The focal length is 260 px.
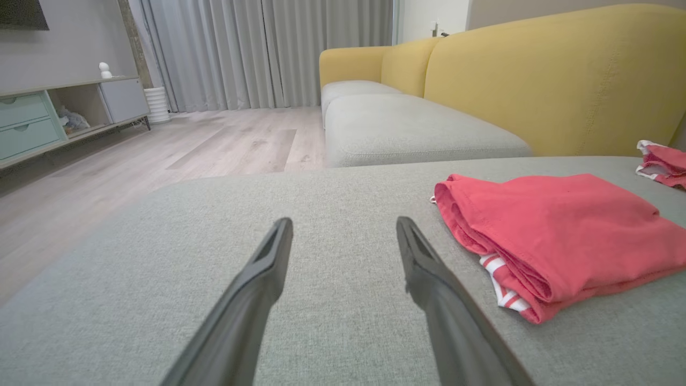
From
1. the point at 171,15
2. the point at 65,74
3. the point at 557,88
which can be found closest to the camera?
the point at 557,88

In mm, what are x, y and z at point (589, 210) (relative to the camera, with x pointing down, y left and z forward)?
(6, -227, 232)

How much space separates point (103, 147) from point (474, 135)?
8.637 feet

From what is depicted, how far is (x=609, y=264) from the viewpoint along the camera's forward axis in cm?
19.4

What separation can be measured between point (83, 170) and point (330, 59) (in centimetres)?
228.4

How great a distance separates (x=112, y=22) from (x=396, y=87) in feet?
9.417

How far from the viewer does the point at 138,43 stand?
8.234 ft

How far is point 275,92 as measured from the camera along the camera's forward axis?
3430 millimetres

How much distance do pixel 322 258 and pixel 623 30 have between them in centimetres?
82.3

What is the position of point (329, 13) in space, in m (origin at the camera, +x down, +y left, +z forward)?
(-2.284, 0.155, 3.071)

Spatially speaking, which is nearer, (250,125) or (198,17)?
(250,125)

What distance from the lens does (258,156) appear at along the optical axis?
170.3 cm

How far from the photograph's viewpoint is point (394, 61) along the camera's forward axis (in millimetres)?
2130

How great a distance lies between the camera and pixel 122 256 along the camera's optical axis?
26.7 cm

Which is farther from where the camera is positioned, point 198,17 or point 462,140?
point 198,17

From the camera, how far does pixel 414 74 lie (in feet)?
5.527

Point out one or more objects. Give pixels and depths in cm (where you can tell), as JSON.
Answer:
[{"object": "folded garment", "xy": [552, 231], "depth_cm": 21.1}, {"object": "sideboard", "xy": [59, 118]}]

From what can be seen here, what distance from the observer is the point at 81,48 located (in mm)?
2082
